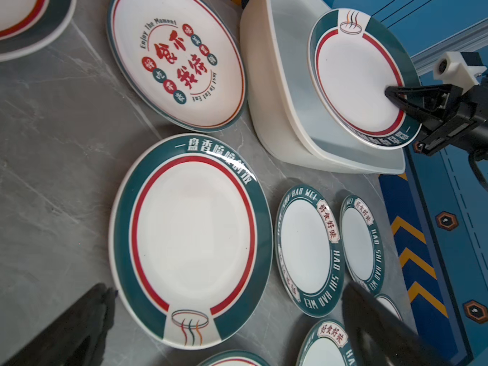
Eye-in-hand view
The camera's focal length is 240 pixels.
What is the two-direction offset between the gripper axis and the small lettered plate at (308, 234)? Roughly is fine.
right by 0.14m and down by 0.20m
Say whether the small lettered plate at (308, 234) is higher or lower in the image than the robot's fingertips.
higher
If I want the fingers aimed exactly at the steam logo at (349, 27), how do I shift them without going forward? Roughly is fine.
right by 0.19m and up by 0.09m
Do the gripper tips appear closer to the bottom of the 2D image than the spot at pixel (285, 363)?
no
